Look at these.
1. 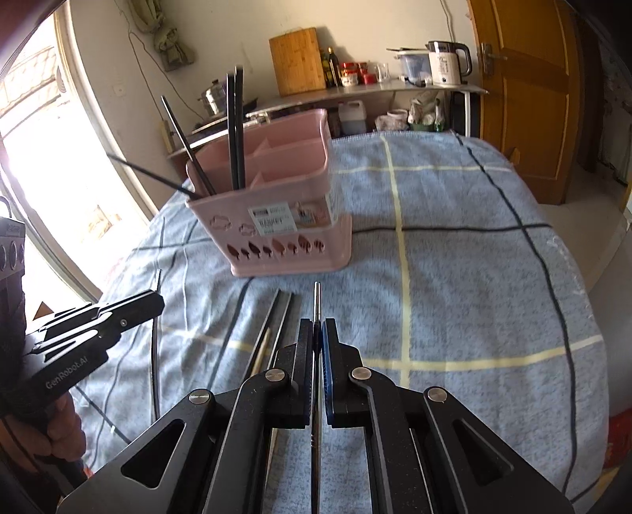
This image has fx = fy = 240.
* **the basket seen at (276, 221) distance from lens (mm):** 218
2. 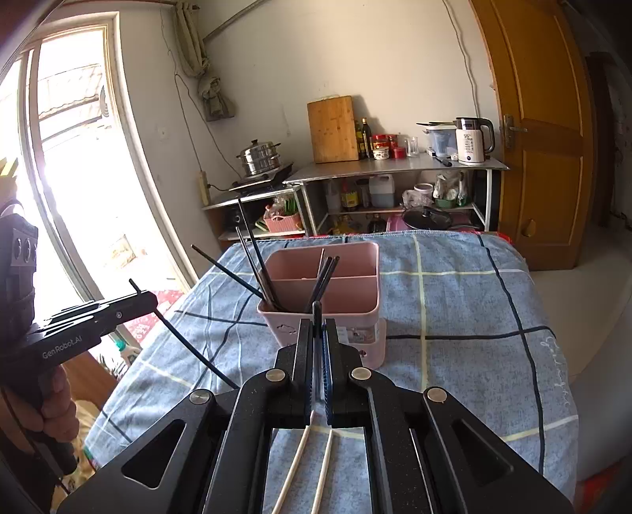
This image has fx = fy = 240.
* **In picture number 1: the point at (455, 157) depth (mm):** 345
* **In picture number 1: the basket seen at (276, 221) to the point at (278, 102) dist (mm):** 1259
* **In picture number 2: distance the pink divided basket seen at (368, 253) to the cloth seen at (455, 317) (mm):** 176
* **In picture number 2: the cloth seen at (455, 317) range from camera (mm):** 325
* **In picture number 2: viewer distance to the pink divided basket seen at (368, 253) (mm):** 307
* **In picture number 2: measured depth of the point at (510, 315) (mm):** 285
